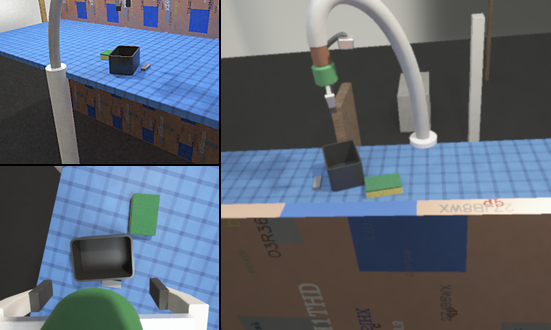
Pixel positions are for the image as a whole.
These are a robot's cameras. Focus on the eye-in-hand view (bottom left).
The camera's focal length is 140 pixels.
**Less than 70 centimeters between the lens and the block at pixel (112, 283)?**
Yep.

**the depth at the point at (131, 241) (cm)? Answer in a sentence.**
Along the camera's viewing axis, the point at (131, 241) is 30.9 centimeters out.

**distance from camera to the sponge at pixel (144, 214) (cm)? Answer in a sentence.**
The sponge at pixel (144, 214) has a depth from the camera of 35.1 centimeters.

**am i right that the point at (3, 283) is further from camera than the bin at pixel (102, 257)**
Yep.

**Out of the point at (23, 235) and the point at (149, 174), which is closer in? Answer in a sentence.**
Of the point at (23, 235) and the point at (149, 174), the camera is closer to the point at (149, 174).

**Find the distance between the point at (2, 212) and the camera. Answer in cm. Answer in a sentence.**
The camera is separated from the point at (2, 212) by 131.4 centimeters.

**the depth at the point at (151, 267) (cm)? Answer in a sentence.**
The point at (151, 267) lies at roughly 39.6 centimeters from the camera.

